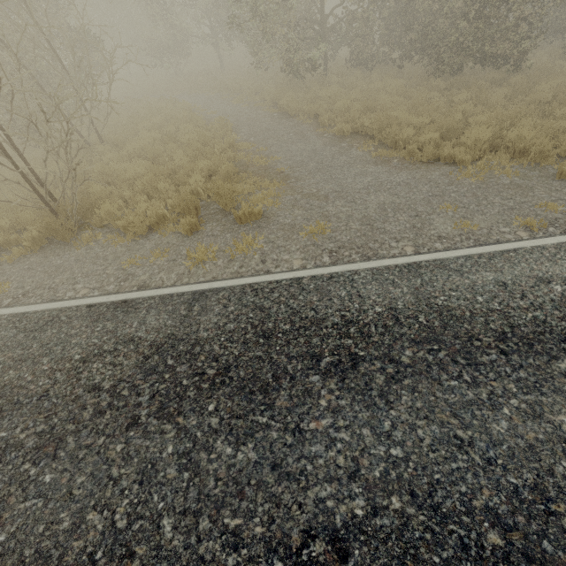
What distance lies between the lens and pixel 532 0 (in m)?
10.4

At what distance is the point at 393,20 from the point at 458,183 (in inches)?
608

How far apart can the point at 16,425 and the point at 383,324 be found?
450cm

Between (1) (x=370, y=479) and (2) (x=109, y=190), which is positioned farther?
(2) (x=109, y=190)

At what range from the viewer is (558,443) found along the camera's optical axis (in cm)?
250

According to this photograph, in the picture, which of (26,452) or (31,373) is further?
(31,373)

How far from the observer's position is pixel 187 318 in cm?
419

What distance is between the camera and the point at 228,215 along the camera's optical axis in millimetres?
6723

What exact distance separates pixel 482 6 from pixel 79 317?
17.0 metres

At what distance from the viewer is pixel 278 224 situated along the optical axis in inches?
243

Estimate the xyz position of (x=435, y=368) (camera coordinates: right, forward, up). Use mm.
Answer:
(1693, 3141, -947)

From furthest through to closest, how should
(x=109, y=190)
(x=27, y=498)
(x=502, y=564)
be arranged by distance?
(x=109, y=190) > (x=27, y=498) > (x=502, y=564)

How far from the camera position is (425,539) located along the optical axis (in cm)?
215

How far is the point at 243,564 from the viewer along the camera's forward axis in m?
2.17

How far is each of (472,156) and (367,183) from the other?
10.2 feet

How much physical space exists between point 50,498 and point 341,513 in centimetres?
267

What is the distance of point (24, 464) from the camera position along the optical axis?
9.49 ft

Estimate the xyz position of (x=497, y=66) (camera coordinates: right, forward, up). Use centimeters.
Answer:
(914, 1205, 921)

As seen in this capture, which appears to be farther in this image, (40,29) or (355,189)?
(40,29)

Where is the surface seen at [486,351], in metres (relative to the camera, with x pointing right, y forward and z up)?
(2.32, 3.22, -0.78)

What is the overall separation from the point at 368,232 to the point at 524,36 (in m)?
13.6

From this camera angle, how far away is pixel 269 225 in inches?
244

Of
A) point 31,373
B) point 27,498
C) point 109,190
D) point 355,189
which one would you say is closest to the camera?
point 27,498
